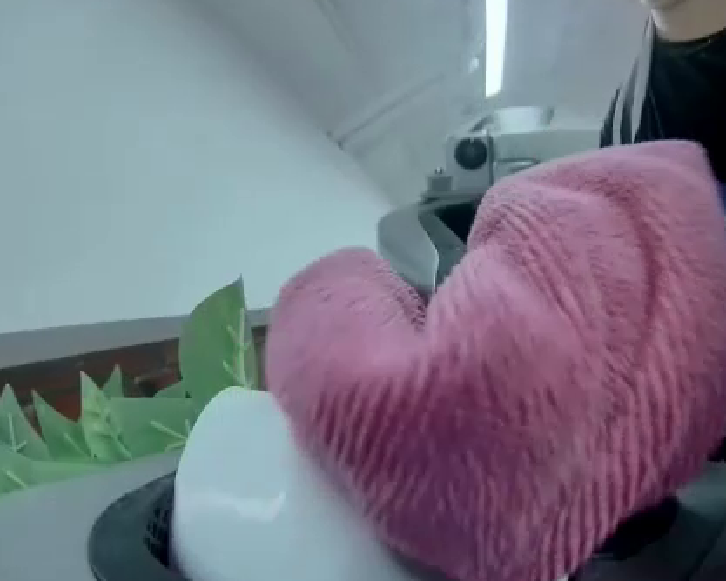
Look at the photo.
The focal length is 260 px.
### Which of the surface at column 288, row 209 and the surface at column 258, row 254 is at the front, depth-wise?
the surface at column 258, row 254

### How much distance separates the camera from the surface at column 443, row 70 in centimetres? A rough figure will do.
around 164 cm

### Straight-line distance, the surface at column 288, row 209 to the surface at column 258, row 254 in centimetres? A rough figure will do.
around 31 cm

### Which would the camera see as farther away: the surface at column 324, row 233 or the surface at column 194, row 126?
the surface at column 324, row 233

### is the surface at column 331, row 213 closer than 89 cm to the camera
no

